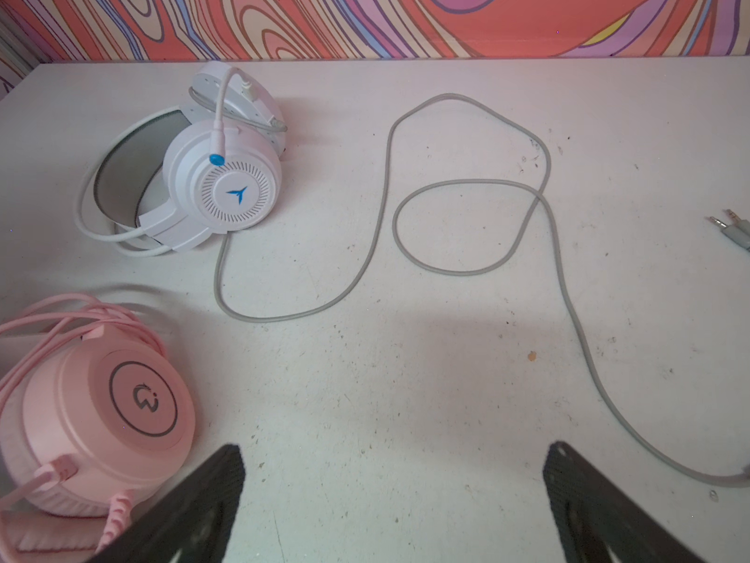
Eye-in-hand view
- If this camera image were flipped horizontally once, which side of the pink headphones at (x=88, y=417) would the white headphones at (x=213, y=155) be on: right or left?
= left
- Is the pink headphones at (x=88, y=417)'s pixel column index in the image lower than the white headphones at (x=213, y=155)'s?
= yes
